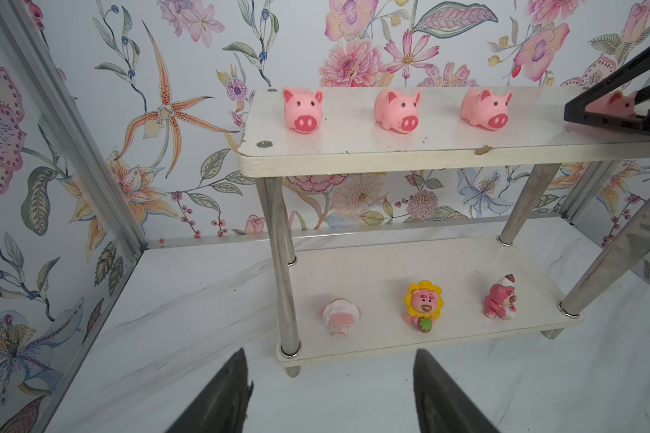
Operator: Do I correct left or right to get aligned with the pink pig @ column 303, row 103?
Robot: Left
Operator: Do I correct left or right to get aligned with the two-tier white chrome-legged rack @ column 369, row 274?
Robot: Right
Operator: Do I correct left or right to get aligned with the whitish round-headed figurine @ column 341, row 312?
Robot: Right
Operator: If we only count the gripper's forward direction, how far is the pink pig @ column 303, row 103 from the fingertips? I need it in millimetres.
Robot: 154 millimetres
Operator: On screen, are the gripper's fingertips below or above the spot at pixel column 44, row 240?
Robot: Below
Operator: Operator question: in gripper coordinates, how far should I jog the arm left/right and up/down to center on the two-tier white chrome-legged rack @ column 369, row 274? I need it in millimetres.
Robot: 69 millimetres right, 207 millimetres down
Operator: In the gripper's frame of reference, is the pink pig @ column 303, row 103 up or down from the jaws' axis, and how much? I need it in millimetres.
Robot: 74 millimetres up
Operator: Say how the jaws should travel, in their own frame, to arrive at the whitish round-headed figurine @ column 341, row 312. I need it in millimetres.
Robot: 13 millimetres right, 174 millimetres down, 195 millimetres forward
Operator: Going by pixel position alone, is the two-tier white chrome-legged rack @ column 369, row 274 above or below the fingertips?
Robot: Above
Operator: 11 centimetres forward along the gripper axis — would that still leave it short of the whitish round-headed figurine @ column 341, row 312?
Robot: Yes
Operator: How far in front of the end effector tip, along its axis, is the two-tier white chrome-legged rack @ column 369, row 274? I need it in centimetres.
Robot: 31.5 centimetres
